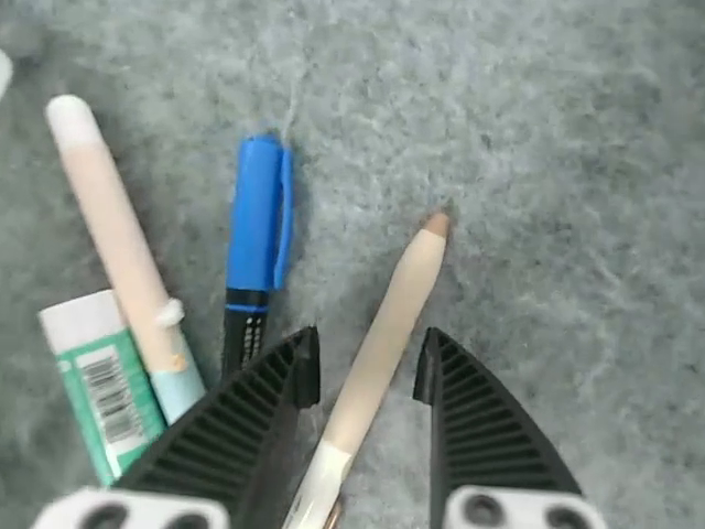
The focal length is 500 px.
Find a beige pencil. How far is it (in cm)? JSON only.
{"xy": [386, 320], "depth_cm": 13.9}
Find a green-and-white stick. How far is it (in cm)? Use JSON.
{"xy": [95, 376], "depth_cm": 13.4}
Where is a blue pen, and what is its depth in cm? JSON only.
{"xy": [260, 236], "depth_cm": 13.6}
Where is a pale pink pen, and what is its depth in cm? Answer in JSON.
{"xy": [111, 219], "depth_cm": 14.0}
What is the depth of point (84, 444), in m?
0.152
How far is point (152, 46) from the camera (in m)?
0.148
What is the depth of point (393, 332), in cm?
13.8
